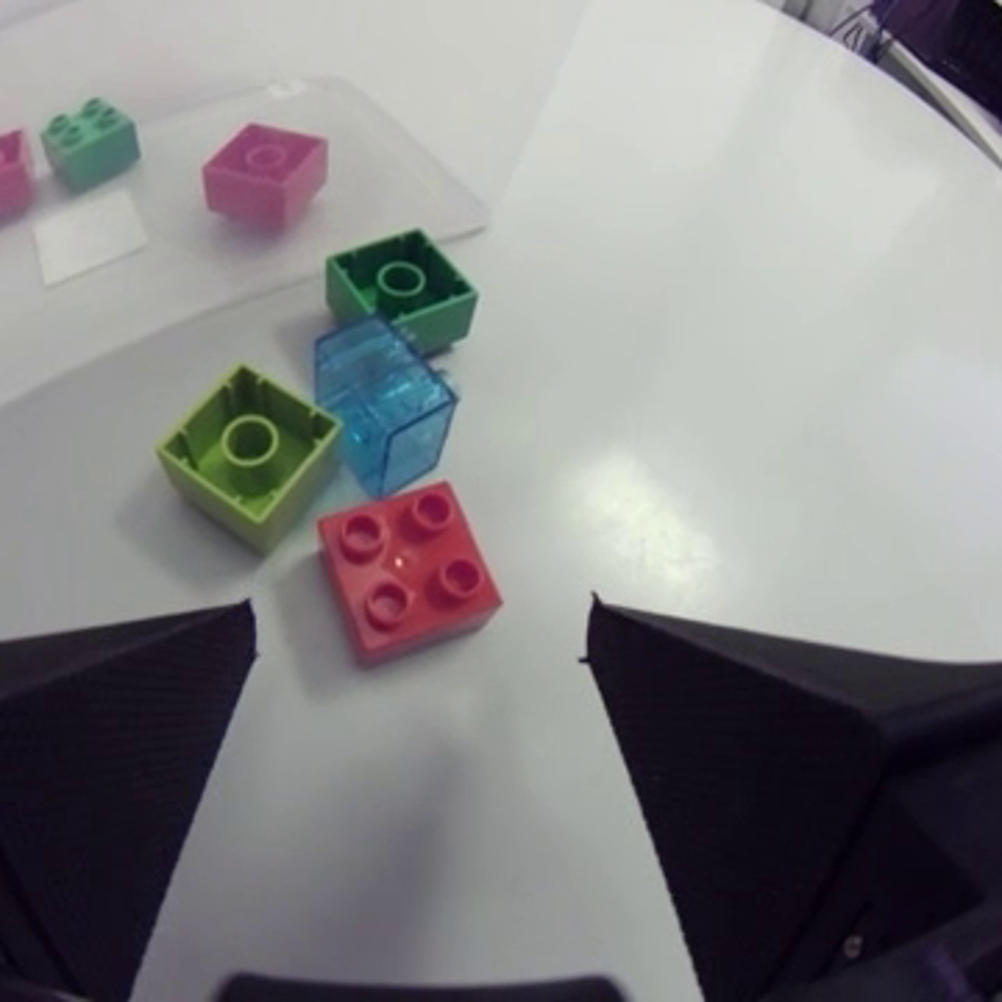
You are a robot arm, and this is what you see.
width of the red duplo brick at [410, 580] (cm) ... 3.2
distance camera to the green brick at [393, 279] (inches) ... 7.0
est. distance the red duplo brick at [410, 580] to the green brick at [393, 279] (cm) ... 9.0
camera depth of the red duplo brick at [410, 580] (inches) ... 5.2
